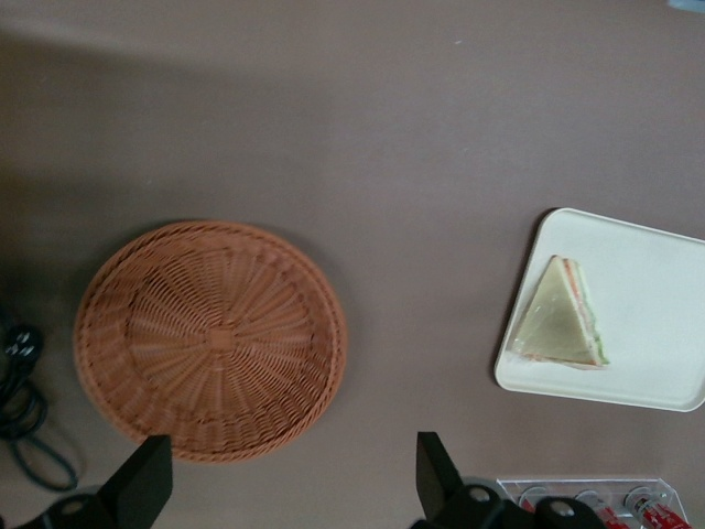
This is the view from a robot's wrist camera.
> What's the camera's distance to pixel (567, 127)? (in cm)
54.0 cm
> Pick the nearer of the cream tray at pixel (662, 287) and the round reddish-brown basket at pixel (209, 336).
the round reddish-brown basket
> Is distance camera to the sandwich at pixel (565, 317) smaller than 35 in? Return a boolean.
true
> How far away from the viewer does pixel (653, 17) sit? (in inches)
20.6 in
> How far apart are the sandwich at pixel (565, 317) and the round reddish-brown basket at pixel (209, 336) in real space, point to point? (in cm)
47.4 cm
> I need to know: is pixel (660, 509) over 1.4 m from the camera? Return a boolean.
false
